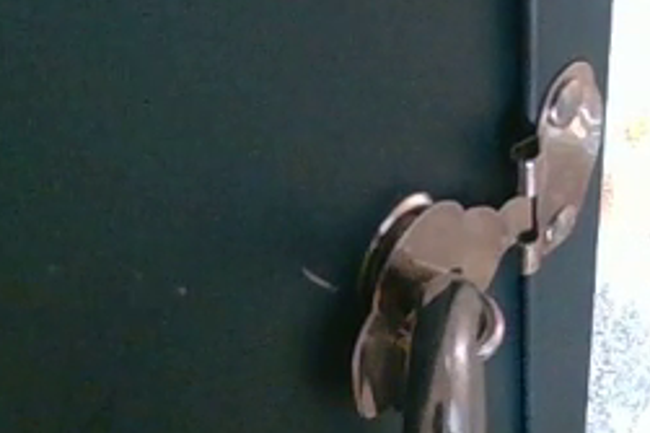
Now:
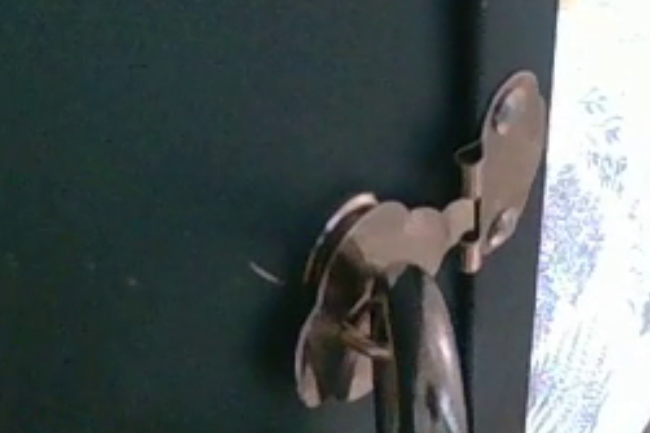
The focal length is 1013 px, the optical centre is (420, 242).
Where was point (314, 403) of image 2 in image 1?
moved
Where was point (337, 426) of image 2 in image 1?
out of view
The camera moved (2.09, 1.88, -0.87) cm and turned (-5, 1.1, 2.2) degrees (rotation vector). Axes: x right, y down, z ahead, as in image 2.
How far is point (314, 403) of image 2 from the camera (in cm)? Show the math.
Same point in image 1: it moved, so can't triangulate
Depth by eye ≈ 10.3 cm
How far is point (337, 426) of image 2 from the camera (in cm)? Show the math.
Same point in image 1: out of view, so can't triangulate
Depth by eye ≈ 10.7 cm
